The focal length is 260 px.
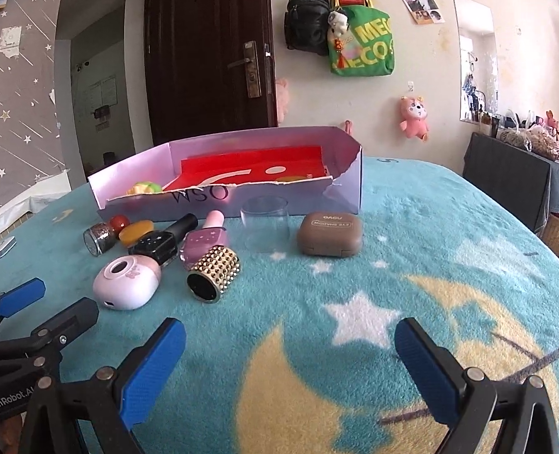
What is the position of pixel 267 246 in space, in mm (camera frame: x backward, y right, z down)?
(-202, -10, 15)

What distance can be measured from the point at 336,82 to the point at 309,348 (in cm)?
133.3

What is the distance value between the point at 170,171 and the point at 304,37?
0.972 metres

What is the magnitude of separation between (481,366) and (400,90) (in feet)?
4.576

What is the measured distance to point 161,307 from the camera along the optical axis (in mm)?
143

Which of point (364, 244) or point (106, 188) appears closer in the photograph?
point (364, 244)

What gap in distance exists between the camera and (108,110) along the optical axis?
130.31 inches

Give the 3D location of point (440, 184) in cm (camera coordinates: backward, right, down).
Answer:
(-32.1, 23.7, -6.8)

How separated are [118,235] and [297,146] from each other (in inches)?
12.12

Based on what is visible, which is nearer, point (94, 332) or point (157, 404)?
point (157, 404)

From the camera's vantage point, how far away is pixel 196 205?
242 mm

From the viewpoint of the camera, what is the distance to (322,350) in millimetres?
110

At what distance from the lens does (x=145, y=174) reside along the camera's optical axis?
1.203 feet

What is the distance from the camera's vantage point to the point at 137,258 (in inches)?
6.09

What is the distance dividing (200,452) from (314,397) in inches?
2.10

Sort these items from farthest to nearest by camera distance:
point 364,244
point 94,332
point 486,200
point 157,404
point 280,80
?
point 280,80
point 486,200
point 364,244
point 94,332
point 157,404

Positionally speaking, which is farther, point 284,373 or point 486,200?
point 486,200

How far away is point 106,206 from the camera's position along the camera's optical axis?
24.4 centimetres

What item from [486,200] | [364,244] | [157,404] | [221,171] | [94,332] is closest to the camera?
[157,404]

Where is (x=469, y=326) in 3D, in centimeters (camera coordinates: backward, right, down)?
(-10.4, 10.5, 5.3)

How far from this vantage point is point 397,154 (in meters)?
1.255

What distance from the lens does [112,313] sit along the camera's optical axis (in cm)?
13.7

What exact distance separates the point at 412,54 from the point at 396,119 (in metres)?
0.403
